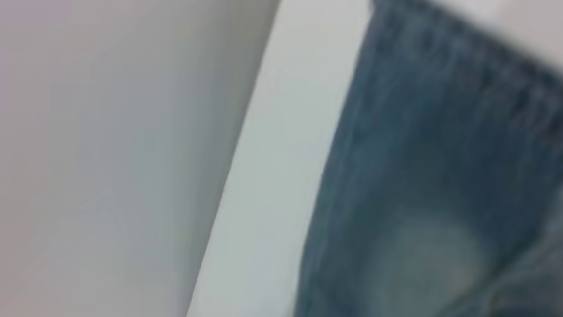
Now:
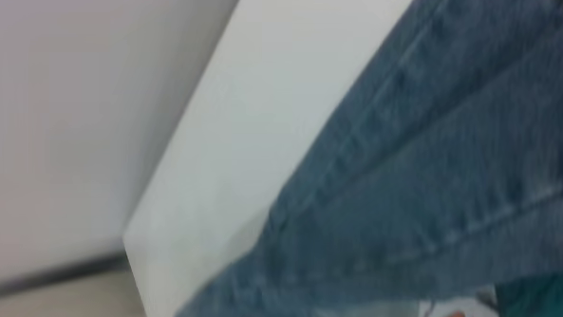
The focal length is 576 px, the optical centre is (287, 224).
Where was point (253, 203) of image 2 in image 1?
[285, 268]
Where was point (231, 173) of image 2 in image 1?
[264, 251]
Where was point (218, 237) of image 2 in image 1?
[264, 309]
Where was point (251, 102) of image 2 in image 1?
[268, 192]
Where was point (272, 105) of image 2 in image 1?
[284, 189]
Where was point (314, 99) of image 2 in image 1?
[310, 175]
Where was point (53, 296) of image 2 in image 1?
out of view
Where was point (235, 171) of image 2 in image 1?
[267, 248]
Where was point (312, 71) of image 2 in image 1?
[305, 157]
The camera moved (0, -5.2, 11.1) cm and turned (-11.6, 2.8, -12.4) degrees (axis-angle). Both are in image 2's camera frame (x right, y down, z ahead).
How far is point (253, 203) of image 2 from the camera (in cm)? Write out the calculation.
In image 1: (285, 268)
Lens distortion: small
Without the rotation = (285, 268) rotated by (11.6, -2.8, 12.4) degrees = (260, 147)
Parallax in y = 147 - 203 = -56 px
Pixels from centre = 147 - 224 = -77 px
Depth = (focal length × move down - pixels from centre × move ahead) / parallax = (576 × (-5.2) - (-77) × 11.1) / (-56) = (-2995.2 - (-854.7)) / (-56) = -2140.5 / (-56) = 38.2 cm
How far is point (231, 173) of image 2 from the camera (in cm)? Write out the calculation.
In image 1: (264, 251)
Lens distortion: small
Without the rotation = (264, 251) rotated by (11.6, -2.8, 12.4) degrees = (243, 126)
Parallax in y = 126 - 173 = -47 px
Pixels from centre = 126 - 224 = -98 px
Depth = (focal length × move down - pixels from centre × move ahead) / parallax = (576 × (-5.2) - (-98) × 11.1) / (-47) = (-2995.2 - (-1087.8)) / (-47) = -1907.4 / (-47) = 40.6 cm
